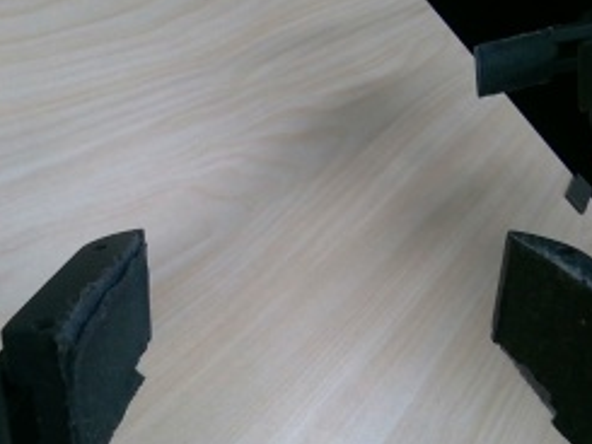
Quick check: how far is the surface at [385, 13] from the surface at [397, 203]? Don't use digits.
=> Nineteen centimetres.
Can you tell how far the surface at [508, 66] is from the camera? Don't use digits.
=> Twenty-four centimetres.
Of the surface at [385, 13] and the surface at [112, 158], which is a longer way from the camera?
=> The surface at [385, 13].
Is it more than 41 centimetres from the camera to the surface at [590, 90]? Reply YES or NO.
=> NO.
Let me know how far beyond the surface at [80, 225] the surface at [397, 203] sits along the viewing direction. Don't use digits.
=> Eleven centimetres.
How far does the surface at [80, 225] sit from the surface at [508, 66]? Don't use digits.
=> Twenty centimetres.
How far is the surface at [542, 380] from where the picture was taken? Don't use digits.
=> Eight centimetres.
